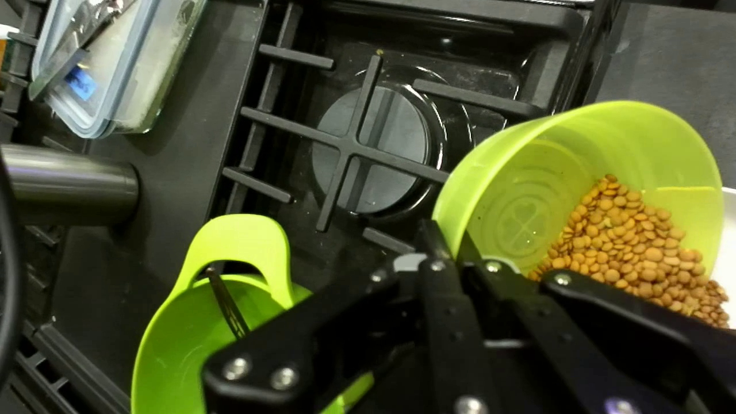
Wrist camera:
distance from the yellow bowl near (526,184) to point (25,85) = 689 millimetres
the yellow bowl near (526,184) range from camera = 204 millimetres
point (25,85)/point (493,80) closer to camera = point (493,80)
